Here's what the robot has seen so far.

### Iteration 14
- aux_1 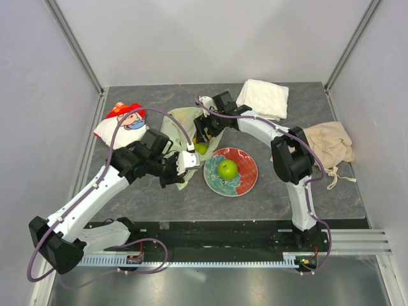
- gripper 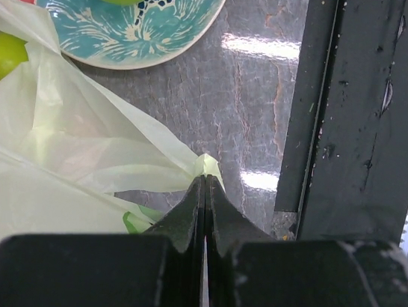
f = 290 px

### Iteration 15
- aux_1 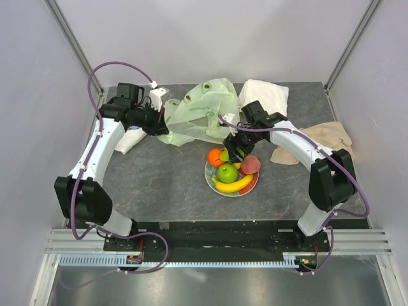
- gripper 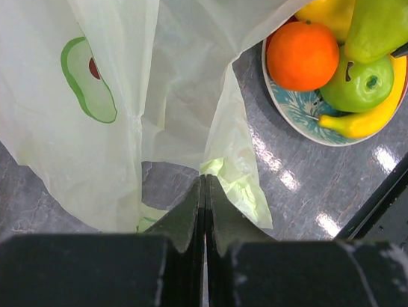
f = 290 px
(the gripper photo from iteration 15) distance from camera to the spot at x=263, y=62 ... 33.5cm
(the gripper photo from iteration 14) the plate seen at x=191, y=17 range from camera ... 28.2cm
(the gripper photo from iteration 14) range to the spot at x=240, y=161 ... 32.5cm
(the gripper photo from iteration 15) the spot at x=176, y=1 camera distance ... 29.8cm
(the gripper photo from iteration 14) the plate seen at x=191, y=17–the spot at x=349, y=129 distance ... 20.4cm
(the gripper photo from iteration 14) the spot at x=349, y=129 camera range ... 31.5cm
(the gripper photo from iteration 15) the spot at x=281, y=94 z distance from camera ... 35.1cm
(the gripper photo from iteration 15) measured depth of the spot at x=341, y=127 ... 35.2cm
